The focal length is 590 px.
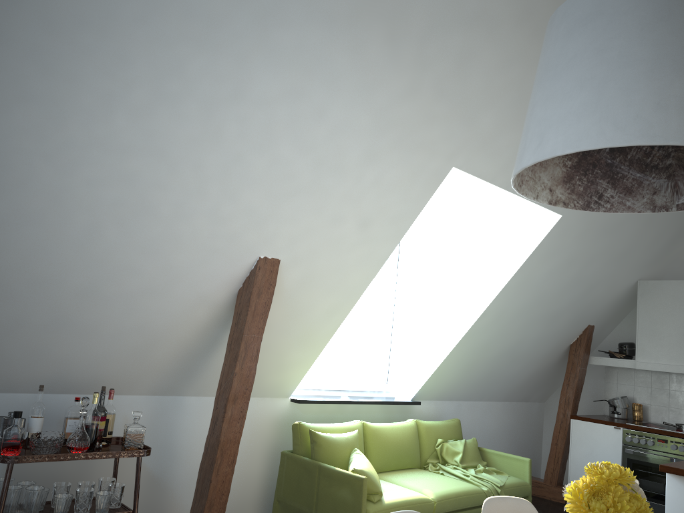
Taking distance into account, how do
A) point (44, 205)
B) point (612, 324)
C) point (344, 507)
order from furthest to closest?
point (612, 324), point (344, 507), point (44, 205)

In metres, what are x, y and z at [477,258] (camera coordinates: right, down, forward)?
(1.20, 0.01, 5.24)

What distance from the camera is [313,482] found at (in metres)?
3.96

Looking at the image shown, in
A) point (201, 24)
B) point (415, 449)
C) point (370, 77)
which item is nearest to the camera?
point (201, 24)

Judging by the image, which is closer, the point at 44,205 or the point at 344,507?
the point at 44,205

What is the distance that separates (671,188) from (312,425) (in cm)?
303

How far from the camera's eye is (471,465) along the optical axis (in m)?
5.04

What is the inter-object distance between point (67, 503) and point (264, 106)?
222 centimetres

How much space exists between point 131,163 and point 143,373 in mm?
1487

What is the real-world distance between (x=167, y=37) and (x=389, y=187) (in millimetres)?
1613

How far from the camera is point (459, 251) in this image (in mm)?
5390

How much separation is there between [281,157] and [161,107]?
0.69 metres

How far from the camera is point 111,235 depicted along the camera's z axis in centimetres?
294

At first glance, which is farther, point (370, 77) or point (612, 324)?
point (612, 324)

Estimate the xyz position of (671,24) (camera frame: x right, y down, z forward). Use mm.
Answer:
(830, -585, 1492)

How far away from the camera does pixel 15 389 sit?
327cm

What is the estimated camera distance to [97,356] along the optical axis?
340 centimetres

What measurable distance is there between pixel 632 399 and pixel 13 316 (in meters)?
6.04

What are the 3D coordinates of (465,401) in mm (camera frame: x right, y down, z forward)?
(1265, 1491, 6080)

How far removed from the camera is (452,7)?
3010 millimetres

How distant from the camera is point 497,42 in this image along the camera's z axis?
329cm

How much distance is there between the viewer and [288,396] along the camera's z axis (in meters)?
4.54

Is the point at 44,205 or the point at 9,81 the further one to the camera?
the point at 44,205
